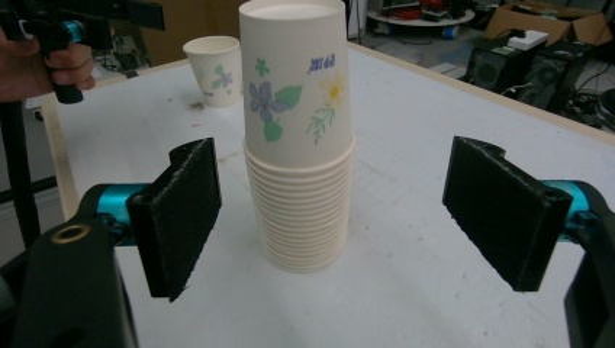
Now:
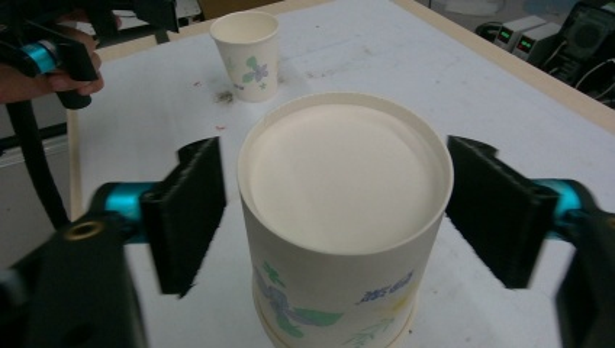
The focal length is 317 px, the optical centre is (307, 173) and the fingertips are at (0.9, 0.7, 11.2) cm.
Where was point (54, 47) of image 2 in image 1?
[83, 24]
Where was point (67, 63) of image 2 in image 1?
[90, 36]
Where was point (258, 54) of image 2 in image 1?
[225, 63]
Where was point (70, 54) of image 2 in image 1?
[95, 29]
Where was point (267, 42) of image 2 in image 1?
[231, 53]
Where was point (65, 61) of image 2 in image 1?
[89, 35]
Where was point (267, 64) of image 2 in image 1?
[232, 72]
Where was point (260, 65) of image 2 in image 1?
[226, 73]
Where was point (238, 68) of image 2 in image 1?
[208, 76]
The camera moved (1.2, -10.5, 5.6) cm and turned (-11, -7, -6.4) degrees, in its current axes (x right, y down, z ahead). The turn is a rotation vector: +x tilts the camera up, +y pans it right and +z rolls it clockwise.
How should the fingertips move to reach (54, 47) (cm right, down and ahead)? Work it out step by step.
Same point in image 1: (83, 24)
Lens distortion: small
Corrected for the turn = (83, 24) rotated by (11, 7, 6.4) degrees = (136, -67)
Shift in y = -67 − 47 = -114 px
Pixels from centre = -67 − 173 = -240 px
Depth = (focal length × move down − pixels from centre × move ahead) / shift = (317 × (-10.5) − (-240) × 5.6) / (-114) = (-3328.5 − (-1344)) / (-114) = -1984.5 / (-114) = 17.4 cm
Right of the camera ≈ -14.0 cm
Down from the camera ≈ -7.1 cm
Offset = (right, down, depth) − fingertips = (-14.0, -7.1, 17.4) − (0.9, 0.7, 11.2) = (-14.9, -7.8, 6.2) cm
Would the fingertips close on that exact spot? no
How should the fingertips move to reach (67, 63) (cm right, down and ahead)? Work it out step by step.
Same point in image 1: (90, 36)
Lens distortion: small
Corrected for the turn = (90, 36) rotated by (11, 7, 6.4) degrees = (142, -53)
Shift in y = -53 − 63 = -116 px
Pixels from centre = -53 − 173 = -226 px
Depth = (focal length × move down − pixels from centre × move ahead) / shift = (317 × (-10.5) − (-226) × 5.6) / (-116) = (-3328.5 − (-1265.6)) / (-116) = -2062.9 / (-116) = 17.8 cm
Right of the camera ≈ -13.7 cm
Down from the camera ≈ -6.3 cm
Offset = (right, down, depth) − fingertips = (-13.7, -6.3, 17.8) − (0.9, 0.7, 11.2) = (-14.6, -7.0, 6.6) cm
Would the fingertips close on that exact spot? no
